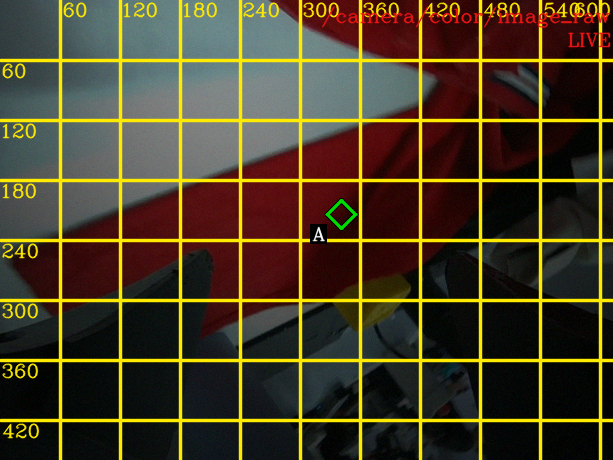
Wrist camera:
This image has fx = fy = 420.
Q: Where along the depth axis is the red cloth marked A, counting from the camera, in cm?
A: Approximately 32.7 cm.
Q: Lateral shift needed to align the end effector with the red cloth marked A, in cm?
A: From here, 0.8 cm to the right.
